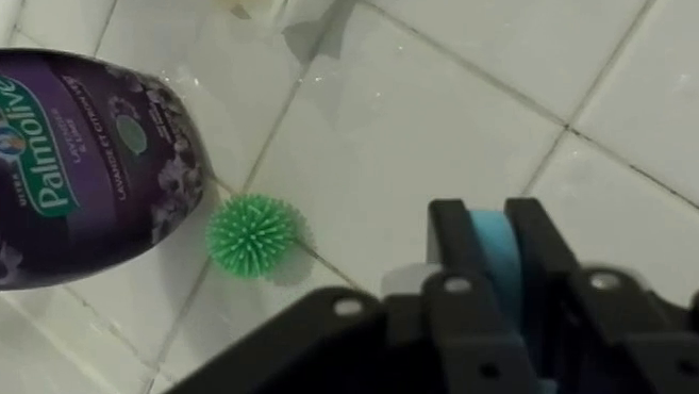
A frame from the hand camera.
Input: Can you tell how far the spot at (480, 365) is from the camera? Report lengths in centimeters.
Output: about 10 centimetres
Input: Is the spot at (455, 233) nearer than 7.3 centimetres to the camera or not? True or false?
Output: false
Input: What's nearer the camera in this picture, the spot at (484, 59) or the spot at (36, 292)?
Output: the spot at (484, 59)
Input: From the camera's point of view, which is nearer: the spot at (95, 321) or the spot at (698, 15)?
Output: the spot at (698, 15)
